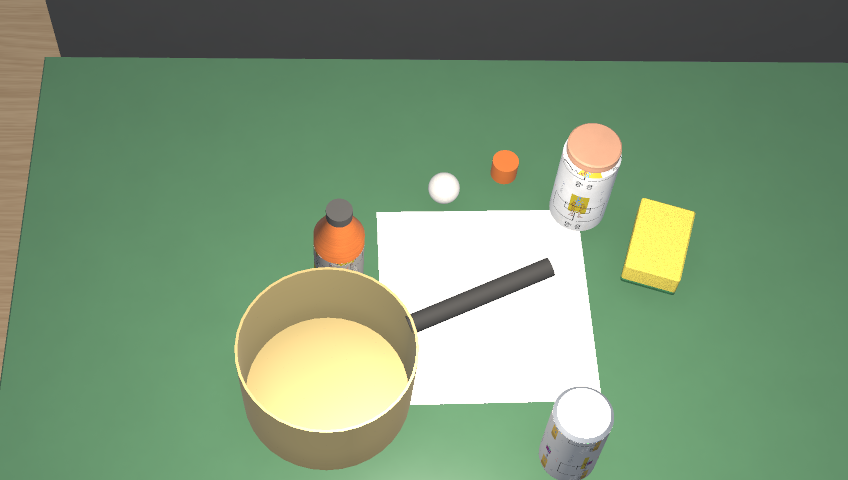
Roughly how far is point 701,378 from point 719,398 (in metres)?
0.032

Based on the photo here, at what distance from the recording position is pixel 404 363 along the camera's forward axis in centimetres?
155.8

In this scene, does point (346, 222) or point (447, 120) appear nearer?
point (346, 222)

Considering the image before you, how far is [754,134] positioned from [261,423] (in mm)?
775

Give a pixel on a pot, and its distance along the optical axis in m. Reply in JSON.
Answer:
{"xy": [340, 360], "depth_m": 1.565}

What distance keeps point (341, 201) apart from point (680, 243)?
43.7 centimetres

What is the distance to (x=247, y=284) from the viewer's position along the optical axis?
1615mm

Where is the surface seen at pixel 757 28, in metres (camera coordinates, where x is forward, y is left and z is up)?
(1.937, -0.484, 0.307)

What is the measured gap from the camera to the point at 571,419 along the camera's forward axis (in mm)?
1415

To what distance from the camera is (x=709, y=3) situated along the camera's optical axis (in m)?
1.885

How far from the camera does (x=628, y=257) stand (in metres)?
1.623

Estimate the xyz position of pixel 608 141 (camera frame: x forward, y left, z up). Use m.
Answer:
(1.577, -0.218, 0.116)

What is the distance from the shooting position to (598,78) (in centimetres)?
181.0

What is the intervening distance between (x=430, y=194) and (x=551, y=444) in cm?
37.9

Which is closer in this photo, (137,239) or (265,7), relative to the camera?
(137,239)

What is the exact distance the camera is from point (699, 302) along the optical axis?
1.639 m

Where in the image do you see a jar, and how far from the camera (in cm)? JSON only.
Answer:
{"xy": [585, 176], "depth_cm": 157.3}

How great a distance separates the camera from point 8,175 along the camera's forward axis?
251.1 centimetres

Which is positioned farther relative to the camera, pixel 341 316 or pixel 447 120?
pixel 447 120
